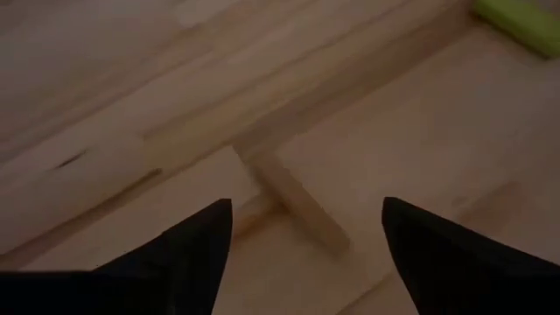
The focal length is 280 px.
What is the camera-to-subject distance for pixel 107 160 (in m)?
0.192

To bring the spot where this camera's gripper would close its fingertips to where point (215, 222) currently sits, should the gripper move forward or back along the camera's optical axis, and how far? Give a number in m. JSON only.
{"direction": "back", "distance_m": 0.025}

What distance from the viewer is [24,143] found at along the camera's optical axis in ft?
0.627

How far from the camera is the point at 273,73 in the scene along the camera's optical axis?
0.210 m

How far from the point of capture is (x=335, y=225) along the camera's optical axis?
0.635ft

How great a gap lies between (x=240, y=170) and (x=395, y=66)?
143 mm

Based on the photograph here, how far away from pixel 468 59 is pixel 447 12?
0.140 ft

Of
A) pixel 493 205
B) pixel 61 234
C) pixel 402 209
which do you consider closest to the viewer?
pixel 402 209

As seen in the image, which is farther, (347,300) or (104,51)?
(104,51)

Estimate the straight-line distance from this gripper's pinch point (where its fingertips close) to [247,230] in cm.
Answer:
9.1

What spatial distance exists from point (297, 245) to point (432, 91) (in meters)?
0.154

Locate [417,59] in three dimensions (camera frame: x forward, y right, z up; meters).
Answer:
(0.219, 0.106, 0.078)

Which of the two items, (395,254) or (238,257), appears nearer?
(395,254)

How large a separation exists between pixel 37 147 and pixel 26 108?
3.0cm

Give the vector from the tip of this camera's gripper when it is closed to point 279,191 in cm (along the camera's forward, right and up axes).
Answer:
(8.6, -1.2, -0.2)

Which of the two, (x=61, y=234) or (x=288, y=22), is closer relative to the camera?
(x=61, y=234)

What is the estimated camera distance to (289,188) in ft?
0.644

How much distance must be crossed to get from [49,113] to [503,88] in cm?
33.8

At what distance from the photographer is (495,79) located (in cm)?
22.0

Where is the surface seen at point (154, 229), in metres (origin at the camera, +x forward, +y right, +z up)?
(0.186, -0.084, -0.046)

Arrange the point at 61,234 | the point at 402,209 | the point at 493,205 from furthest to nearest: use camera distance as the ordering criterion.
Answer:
the point at 493,205
the point at 61,234
the point at 402,209

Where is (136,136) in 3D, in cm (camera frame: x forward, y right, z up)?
(19.6, -10.2, 1.6)

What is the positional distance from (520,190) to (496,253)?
0.191 metres

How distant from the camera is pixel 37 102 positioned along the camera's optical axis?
0.197m

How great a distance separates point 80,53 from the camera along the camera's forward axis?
205mm

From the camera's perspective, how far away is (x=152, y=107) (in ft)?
0.658

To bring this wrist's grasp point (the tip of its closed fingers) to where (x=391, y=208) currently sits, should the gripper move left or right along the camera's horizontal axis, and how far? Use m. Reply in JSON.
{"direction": "right", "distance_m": 0.028}
